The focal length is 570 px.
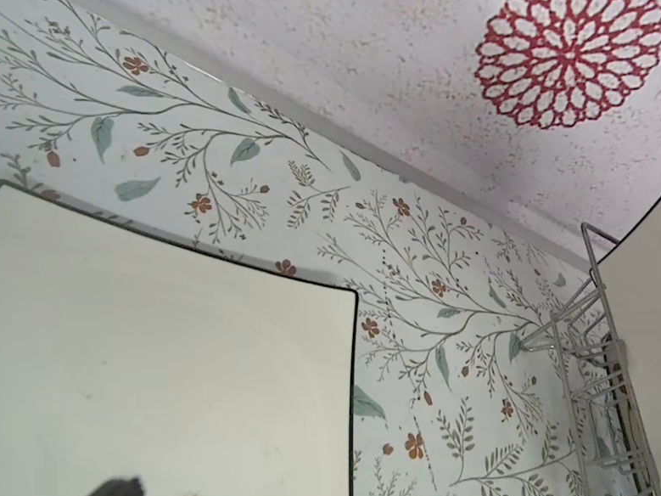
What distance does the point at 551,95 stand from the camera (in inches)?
20.32

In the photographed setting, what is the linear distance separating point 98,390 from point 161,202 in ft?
0.38

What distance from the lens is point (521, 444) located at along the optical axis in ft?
1.49

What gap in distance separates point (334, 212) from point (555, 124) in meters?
0.25

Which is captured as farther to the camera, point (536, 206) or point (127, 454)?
point (536, 206)

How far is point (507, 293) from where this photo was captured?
0.54m

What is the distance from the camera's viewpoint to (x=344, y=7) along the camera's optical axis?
461mm

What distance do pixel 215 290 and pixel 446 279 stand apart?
211 millimetres

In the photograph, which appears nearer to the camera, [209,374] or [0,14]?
[209,374]

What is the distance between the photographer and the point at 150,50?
0.44 meters

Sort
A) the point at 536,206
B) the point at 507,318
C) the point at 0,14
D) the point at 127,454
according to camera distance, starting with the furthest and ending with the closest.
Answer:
the point at 536,206, the point at 507,318, the point at 0,14, the point at 127,454

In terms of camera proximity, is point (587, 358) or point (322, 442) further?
point (587, 358)

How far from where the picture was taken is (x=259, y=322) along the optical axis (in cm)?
37.5

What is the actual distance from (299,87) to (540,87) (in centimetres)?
22.6

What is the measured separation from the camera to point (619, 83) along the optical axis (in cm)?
49.8

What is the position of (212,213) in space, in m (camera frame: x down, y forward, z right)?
(-0.024, 0.403, -0.076)

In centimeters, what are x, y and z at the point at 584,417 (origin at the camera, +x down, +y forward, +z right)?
(14.5, 51.1, 23.4)

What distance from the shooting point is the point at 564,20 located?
45.3cm

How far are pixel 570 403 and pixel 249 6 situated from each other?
42.9 centimetres

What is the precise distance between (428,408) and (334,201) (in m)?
0.17

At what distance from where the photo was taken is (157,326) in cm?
34.7

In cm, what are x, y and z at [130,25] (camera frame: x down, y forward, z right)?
(-15.6, 44.0, -14.5)

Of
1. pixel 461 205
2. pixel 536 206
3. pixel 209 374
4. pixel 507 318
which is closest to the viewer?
pixel 209 374
